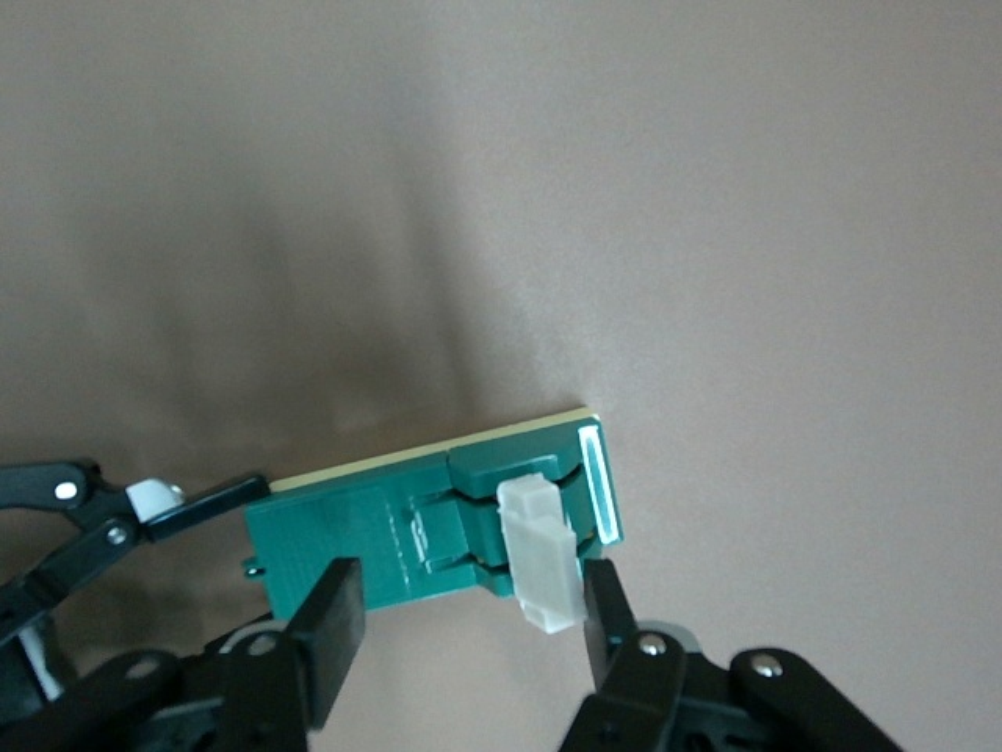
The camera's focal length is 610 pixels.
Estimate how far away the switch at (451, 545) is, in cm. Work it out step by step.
Physical size ≈ 11.7 cm
Opposite edges: (266, 588), (616, 508)
Size in the image = √((616 − 266)² + (588 − 508)²) = 359 px
Distance from the camera = focal length × physical size ÷ size in the image = 610 × 11.7 ÷ 359 = 19.9 cm
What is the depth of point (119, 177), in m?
0.206
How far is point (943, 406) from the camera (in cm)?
23.8
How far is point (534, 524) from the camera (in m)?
0.154
